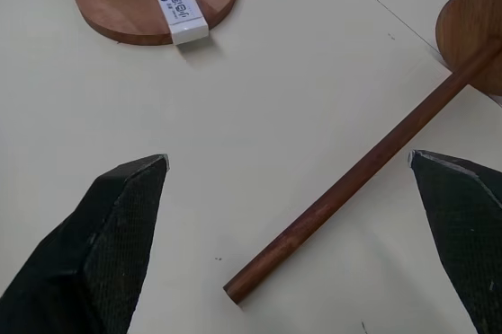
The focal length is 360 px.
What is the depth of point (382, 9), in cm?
32.7
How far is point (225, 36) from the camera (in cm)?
29.5
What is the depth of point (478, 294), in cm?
7.2
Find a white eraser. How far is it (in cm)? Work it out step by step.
Position in the image: (184, 19)
Endpoints: (167, 20), (199, 8)
Span in the image = sqrt((199 - 167)^2 + (20 - 8)^2) = 34 px
Physical span ≈ 2.7 cm
Distance = focal length * physical span / span in the image = 360 * 2.7 / 34 = 28.6 cm
